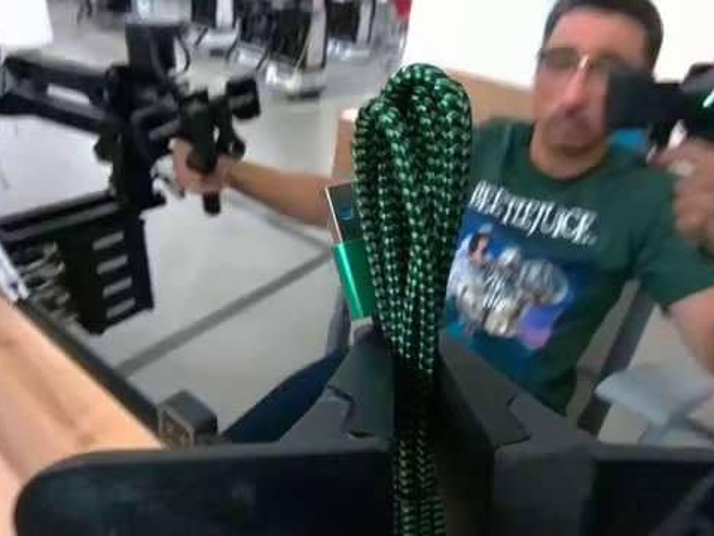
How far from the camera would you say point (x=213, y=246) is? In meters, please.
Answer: 2.580
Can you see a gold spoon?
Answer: no
